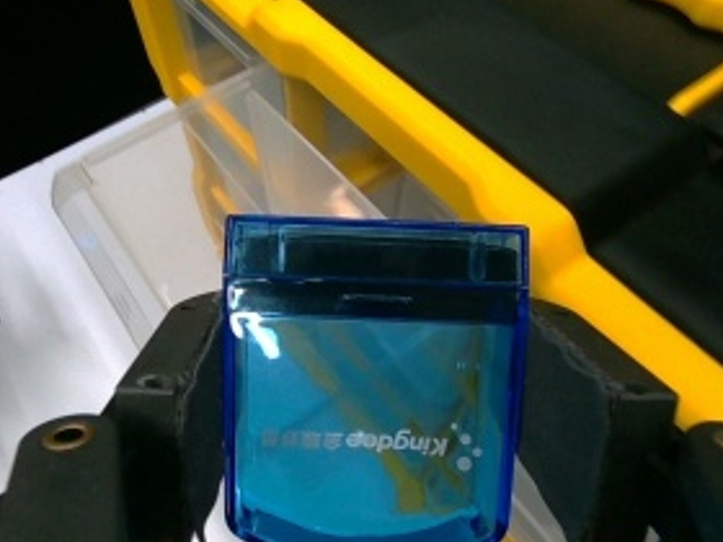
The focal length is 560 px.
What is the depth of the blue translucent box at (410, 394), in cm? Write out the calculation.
Real span ≈ 4.6 cm
Opposite edges: (225, 394), (520, 394)
Span in the image = 520 - 225 = 295 px
Depth = focal length · real span / span in the image = 560 · 4.6 / 295 = 8.7 cm
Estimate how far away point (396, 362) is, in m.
0.087
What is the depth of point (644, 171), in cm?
14.3
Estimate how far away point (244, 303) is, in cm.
8.9
